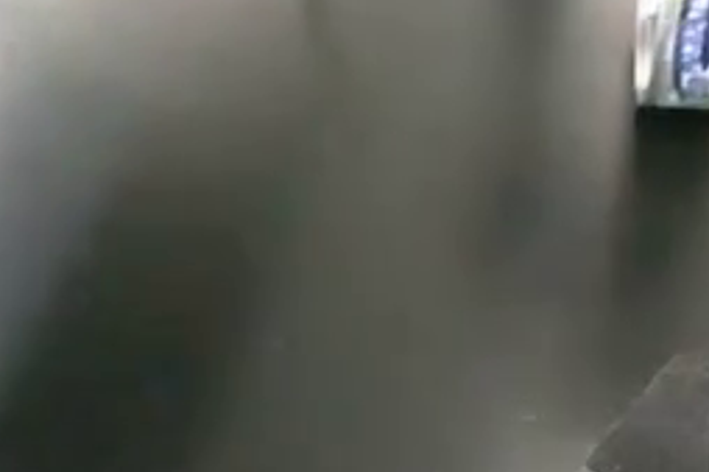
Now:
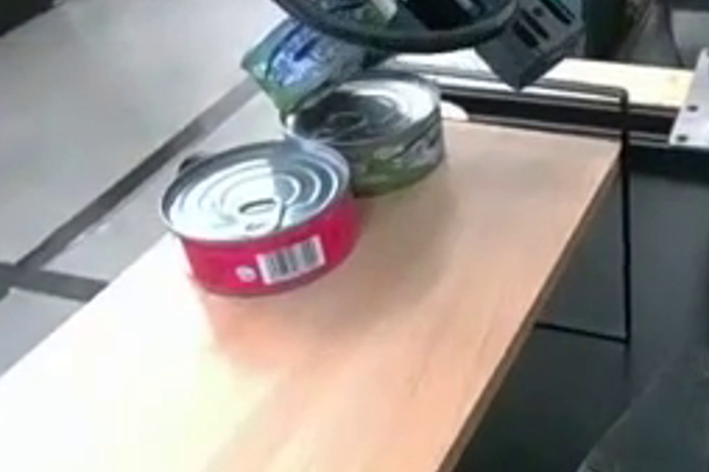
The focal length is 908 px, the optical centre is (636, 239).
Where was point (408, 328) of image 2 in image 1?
out of view
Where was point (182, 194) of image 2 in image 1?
out of view
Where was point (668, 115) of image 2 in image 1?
out of view
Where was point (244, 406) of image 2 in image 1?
out of view
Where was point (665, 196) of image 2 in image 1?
out of view
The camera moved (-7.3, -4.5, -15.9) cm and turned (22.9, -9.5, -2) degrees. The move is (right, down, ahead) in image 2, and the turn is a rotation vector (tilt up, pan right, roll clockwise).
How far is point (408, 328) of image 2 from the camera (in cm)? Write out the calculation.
In image 1: out of view, so can't triangulate
Depth by eye ≈ 39.5 cm
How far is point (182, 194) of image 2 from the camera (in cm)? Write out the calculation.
In image 1: out of view, so can't triangulate
Depth by eye ≈ 42.9 cm
